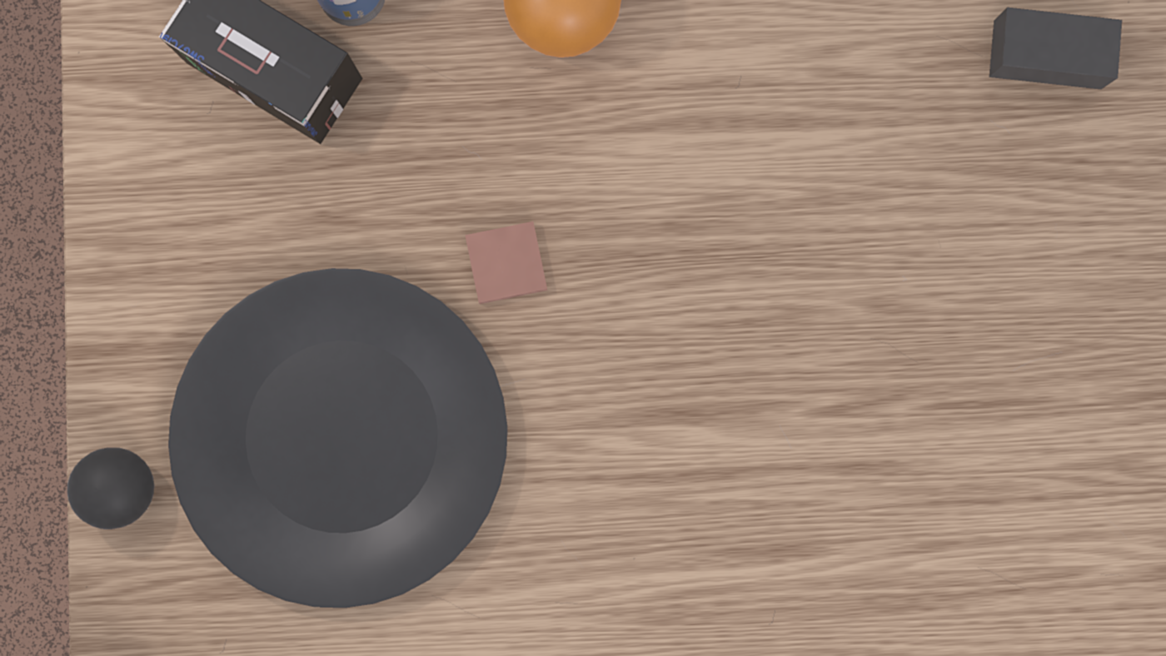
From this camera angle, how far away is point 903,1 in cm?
93.5

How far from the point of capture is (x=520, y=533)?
0.898 meters

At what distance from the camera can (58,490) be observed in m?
1.825

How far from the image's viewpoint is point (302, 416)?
2.955 ft

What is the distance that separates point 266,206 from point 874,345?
0.455m

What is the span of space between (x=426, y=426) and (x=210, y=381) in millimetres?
156

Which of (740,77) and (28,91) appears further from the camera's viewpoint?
(28,91)

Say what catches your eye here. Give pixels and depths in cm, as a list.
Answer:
- plate (337,438): 89.9 cm
- box (266,60): 86.4 cm

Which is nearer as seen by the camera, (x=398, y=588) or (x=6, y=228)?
(x=398, y=588)

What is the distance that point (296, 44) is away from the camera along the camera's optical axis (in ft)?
2.837

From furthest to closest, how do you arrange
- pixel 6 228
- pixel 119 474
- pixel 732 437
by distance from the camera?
1. pixel 6 228
2. pixel 732 437
3. pixel 119 474

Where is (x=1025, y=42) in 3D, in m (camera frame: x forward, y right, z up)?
(0.901, 0.318, 0.205)

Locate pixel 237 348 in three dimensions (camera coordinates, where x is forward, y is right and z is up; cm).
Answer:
(89.6, -24.7, -1.5)

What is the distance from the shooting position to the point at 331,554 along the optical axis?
2.910 ft

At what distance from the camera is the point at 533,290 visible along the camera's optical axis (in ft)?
2.967

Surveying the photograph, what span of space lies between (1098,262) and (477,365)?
458 millimetres

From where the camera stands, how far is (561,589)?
89.4cm

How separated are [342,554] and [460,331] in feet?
0.584
